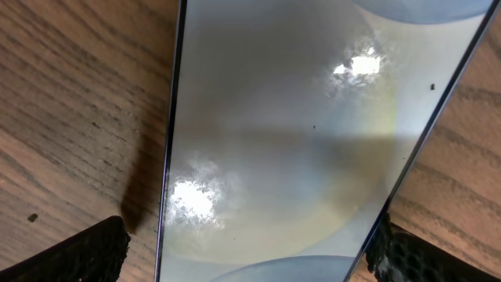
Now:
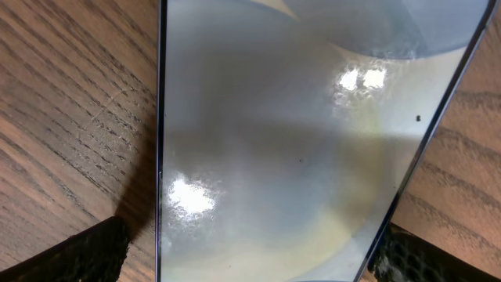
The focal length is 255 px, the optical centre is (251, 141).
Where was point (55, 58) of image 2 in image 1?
out of view
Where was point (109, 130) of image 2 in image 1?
[48, 96]
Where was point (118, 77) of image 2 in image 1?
[46, 37]
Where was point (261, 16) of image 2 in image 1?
out of view
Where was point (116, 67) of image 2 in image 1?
[42, 26]
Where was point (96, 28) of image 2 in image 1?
out of view
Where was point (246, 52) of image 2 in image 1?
out of view
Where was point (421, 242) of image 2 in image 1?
on the gripper
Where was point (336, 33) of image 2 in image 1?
out of view
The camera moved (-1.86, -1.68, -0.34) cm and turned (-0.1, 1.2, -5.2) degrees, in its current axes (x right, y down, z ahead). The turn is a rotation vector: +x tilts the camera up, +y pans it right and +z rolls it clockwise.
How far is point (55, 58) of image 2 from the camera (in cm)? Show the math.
Match in image 1: out of view, so can't triangulate
Estimated depth: about 7.3 cm
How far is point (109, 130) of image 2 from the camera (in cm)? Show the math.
Match in image 1: (48, 96)
Lens distortion: small
Corrected for the turn = (48, 96) rotated by (0.1, -1.2, 5.2) degrees = (44, 76)
Disparity in x = 44 - 109 = -65 px
Pixels from centre = 44 - 251 = -207 px
Depth = (focal length * move right - pixels from centre * move ahead) / disparity = (255 * (-1.86) - (-207) * (-0.34)) / (-65) = (-474.3 - 70.38) / (-65) = -544.68 / (-65) = 8.4 cm
